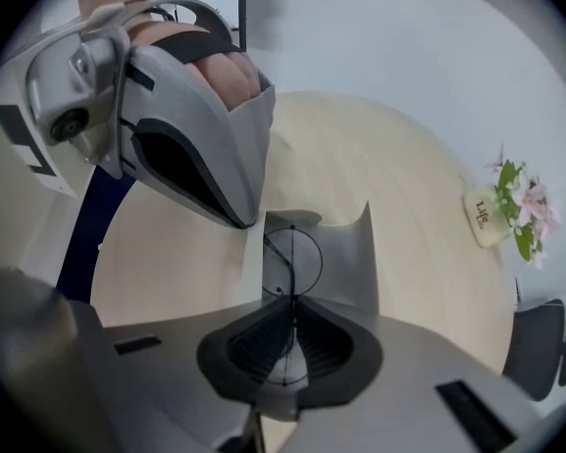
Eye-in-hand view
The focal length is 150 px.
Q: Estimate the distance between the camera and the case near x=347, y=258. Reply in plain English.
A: It's roughly 12.5 centimetres from the lens.
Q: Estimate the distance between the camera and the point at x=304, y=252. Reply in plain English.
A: It's roughly 12.5 centimetres from the lens.
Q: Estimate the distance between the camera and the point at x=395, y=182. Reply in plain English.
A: It's roughly 16.7 centimetres from the lens.
